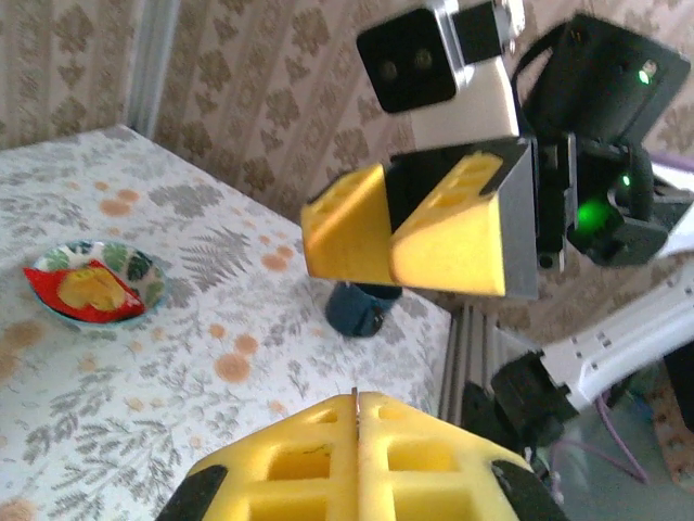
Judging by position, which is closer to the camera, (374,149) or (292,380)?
(292,380)

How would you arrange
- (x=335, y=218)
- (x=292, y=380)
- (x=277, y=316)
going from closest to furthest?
(x=335, y=218), (x=292, y=380), (x=277, y=316)

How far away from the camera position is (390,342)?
2.068 ft

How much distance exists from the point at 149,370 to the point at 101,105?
21.30 inches

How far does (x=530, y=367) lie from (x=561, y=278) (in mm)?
321

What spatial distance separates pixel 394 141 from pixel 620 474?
62.0 centimetres

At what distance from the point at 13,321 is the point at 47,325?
28 mm

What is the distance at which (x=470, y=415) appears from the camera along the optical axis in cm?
54.7

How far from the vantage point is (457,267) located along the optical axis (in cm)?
13.2

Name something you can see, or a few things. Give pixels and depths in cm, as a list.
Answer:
- dark blue cup (358, 309): 56.1 cm
- bowl (141, 280): 47.4 cm
- red packet (81, 295): 41.1 cm

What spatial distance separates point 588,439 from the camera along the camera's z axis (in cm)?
65.3

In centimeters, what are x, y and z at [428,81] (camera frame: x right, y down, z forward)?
(3.4, -7.8, 18.4)

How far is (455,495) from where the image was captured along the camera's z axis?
2.23 inches

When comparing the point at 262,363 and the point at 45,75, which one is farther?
the point at 45,75

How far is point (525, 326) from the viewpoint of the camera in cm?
79.4

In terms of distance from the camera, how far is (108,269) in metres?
0.471

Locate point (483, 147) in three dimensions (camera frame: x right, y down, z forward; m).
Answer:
(0.054, -0.047, 0.172)

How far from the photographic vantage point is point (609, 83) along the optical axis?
21.0 cm
